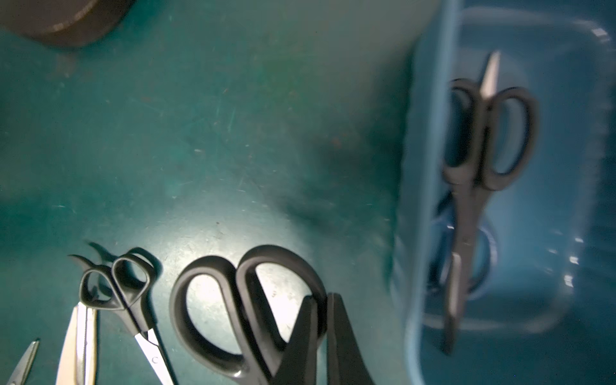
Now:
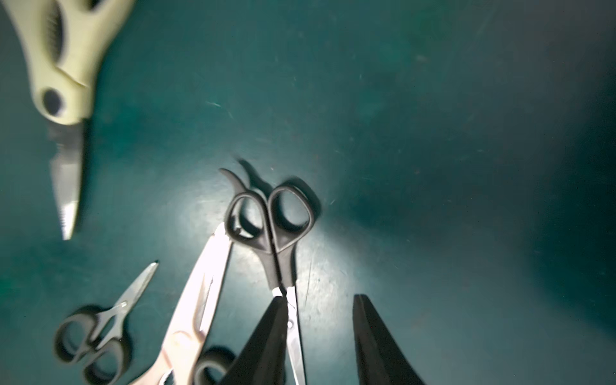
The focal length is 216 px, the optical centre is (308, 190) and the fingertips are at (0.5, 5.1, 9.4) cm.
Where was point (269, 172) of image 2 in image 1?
[115, 246]
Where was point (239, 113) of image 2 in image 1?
[80, 208]
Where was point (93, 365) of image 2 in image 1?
out of view
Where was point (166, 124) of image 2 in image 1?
[24, 229]
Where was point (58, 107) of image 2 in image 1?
out of view
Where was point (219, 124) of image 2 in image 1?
[67, 220]
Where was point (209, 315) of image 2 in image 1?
[90, 372]
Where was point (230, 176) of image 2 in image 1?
[77, 259]
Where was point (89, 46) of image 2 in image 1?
out of view
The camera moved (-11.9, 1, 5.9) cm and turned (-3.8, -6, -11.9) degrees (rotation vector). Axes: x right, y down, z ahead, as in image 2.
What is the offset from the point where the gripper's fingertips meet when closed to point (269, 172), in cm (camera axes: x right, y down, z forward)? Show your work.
Same point in image 1: (115, 246)
Lens distortion: small
Without the rotation = (115, 246) rotated by (3.8, 6, 11.9) degrees = (148, 192)
Disparity in x = 148 - 269 = -121 px
Pixels from centre = 148 - 308 = -160 px
Depth = (focal length * move right - pixels from centre * move ahead) / disparity = (216 * (-11.9) - (-160) * 5.9) / (-121) = (-2570.4 - (-944)) / (-121) = -1626.4 / (-121) = 13.4 cm
Right of the camera = (x - centre x) * depth / focal length = (269 - 308) * 13.4 / 216 = -2.4 cm
Down from the camera = (y - centre y) * depth / focal length = (172 - 190) * 13.4 / 216 = -1.1 cm
Offset = (right, down, depth) - fingertips = (-2.4, -1.1, 13.4) - (0.5, 5.1, 9.4) = (-2.9, -6.2, 4.0) cm
Is that point where the fingertips would close? no
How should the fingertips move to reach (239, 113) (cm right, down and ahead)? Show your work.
Same point in image 1: (80, 208)
Lens distortion: small
Without the rotation = (80, 208) rotated by (3.8, 6, 11.9) degrees = (125, 152)
Disparity in x = 125 - 239 = -114 px
Pixels from centre = 125 - 308 = -183 px
Depth = (focal length * move right - pixels from centre * move ahead) / disparity = (216 * (-11.9) - (-183) * 5.9) / (-114) = (-2570.4 - (-1079.7)) / (-114) = -1490.7 / (-114) = 13.1 cm
Right of the camera: about -4.2 cm
Down from the camera: about -4.4 cm
Offset = (right, down, depth) - fingertips = (-4.2, -4.4, 13.1) - (0.5, 5.1, 9.4) = (-4.7, -9.5, 3.7) cm
Is that point where the fingertips would close? no
